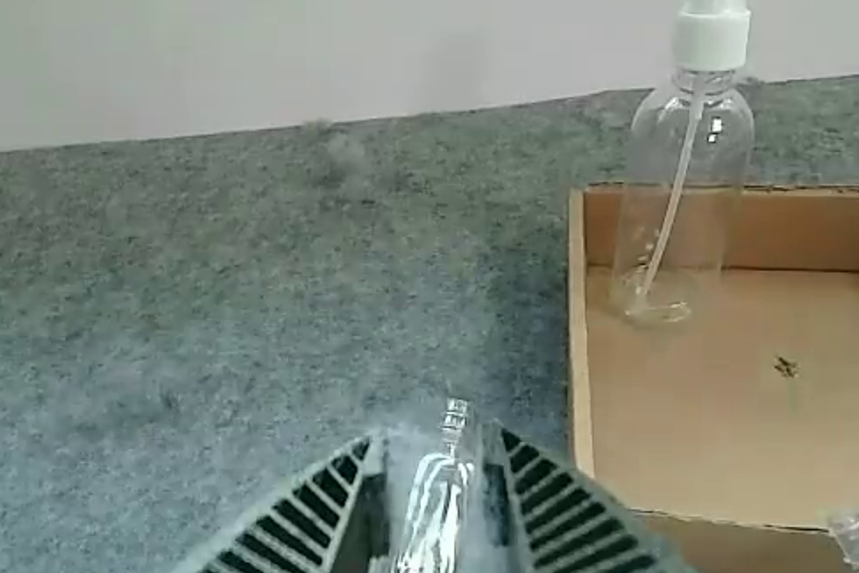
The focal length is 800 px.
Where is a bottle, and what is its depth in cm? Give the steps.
Position in the image: (691, 128)
Opposite edges: (637, 111), (753, 140)
Size in the image = √((753 - 637)² + (140 - 111)²) = 120 px
Actual size ≈ 4.1 cm
Distance = focal length × actual size / size in the image = 800 × 4.1 / 120 = 27.3 cm
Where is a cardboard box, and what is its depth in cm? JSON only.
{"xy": [826, 384], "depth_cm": 29.7}
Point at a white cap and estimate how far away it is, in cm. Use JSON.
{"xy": [711, 25], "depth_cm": 24.5}
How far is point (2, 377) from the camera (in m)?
0.33
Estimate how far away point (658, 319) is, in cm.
32.5
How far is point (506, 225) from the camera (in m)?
0.38
